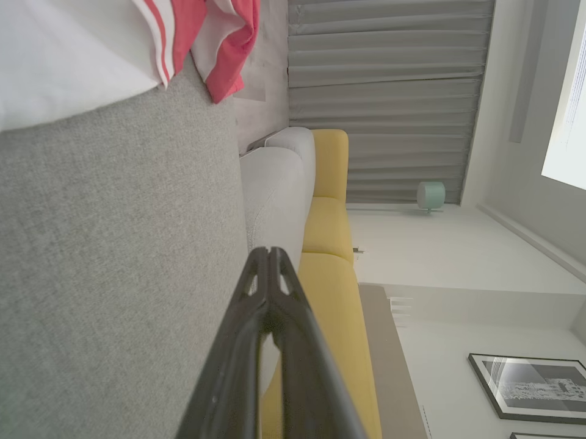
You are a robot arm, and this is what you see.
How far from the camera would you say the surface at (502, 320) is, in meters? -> 2.065
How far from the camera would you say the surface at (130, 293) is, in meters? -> 0.153
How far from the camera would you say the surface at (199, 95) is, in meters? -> 0.238
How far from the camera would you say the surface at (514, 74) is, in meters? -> 3.217
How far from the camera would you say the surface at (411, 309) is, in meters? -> 2.104
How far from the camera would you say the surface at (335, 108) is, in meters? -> 3.585
